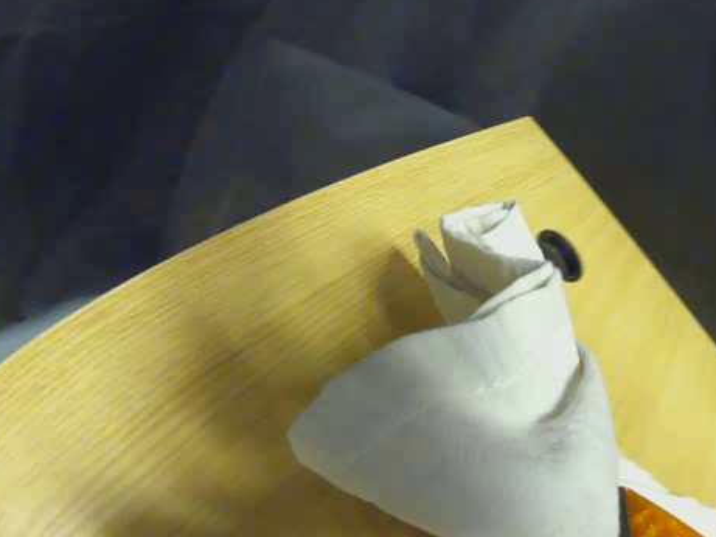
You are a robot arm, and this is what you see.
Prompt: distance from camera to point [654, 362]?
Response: Approximately 38.0 centimetres.

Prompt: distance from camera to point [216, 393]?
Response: Approximately 22.1 centimetres.

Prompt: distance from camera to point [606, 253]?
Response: Approximately 43.0 centimetres.

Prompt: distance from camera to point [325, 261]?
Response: Approximately 29.6 centimetres.

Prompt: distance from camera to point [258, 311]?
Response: Approximately 25.9 centimetres.

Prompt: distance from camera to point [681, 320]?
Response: Approximately 42.9 centimetres.

